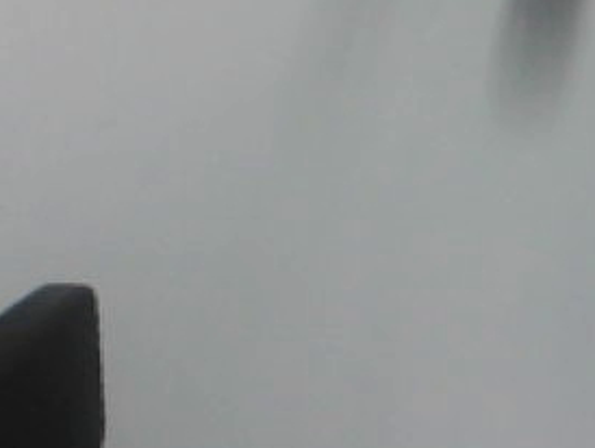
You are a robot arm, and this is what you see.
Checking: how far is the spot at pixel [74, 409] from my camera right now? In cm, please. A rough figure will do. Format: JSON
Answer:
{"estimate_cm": 12}
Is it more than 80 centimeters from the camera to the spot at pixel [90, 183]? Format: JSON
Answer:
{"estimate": false}
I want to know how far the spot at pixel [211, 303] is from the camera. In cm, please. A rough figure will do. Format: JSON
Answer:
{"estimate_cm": 39}
